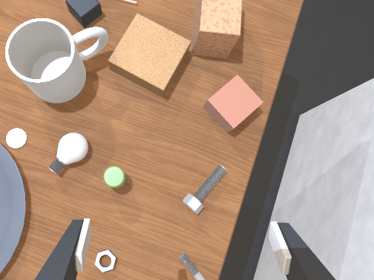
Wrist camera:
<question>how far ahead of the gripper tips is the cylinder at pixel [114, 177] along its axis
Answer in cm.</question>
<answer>21.8 centimeters</answer>
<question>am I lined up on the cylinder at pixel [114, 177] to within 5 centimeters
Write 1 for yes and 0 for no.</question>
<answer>0</answer>
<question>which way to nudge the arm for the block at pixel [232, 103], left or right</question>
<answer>Right</answer>
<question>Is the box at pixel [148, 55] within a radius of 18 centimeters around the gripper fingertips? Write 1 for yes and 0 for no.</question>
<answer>0</answer>
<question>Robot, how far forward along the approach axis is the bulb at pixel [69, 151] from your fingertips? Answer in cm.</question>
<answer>23.8 centimeters</answer>
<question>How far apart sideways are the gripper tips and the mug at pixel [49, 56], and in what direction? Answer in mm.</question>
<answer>Left by 136 millimeters</answer>
